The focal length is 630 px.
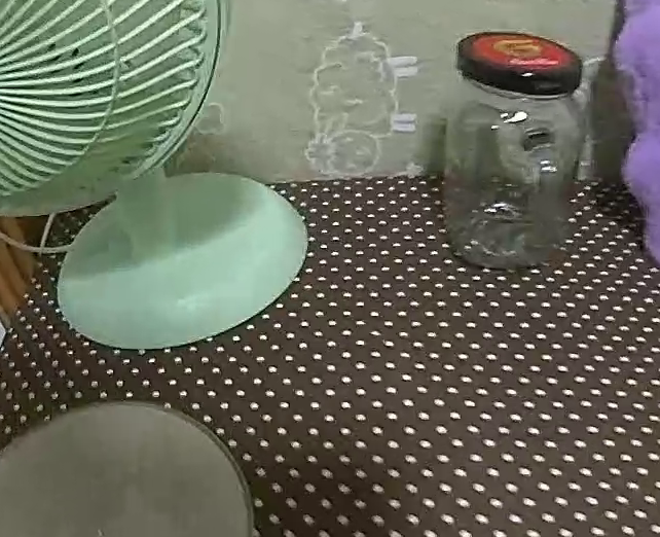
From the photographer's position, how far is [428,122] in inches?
18.63

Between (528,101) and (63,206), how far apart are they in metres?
0.24

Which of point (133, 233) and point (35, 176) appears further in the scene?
point (133, 233)

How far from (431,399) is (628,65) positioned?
263 mm

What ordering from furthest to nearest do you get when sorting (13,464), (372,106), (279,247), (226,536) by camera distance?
1. (372,106)
2. (279,247)
3. (13,464)
4. (226,536)

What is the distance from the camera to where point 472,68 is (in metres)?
0.33

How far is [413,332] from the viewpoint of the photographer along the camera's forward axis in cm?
36.3

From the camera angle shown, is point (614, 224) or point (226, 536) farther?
point (614, 224)

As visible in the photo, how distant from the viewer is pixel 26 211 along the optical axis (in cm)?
29.2

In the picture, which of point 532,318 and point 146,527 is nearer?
point 146,527

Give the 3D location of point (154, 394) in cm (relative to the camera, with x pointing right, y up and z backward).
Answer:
(-9.9, -6.8, -34.2)

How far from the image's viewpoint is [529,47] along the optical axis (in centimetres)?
33.9

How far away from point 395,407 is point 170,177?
0.26 meters

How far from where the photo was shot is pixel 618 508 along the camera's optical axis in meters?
0.27

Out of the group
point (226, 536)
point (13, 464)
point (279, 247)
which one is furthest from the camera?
point (279, 247)

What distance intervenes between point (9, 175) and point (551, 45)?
0.29 meters

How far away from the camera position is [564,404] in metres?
0.32

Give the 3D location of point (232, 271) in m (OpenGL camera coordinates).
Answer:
(-0.059, -0.001, -0.390)

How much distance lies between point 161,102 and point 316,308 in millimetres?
173

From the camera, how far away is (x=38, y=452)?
23.7 centimetres

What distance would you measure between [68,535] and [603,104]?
45.8 cm

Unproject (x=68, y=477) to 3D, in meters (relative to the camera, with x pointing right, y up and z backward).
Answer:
(-0.107, -0.080, -0.231)

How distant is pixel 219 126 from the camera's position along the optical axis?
1.546 ft
